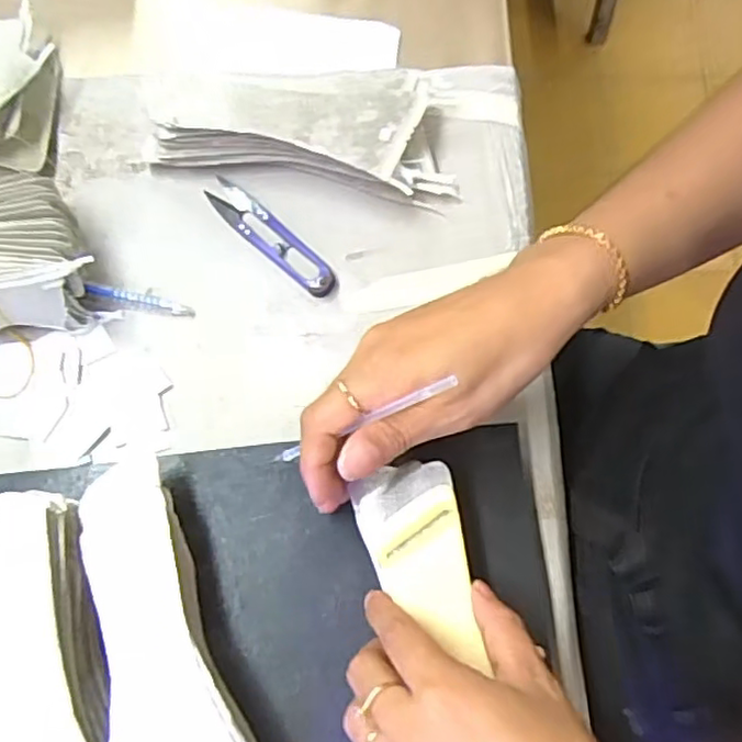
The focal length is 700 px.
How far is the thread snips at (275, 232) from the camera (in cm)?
42.6
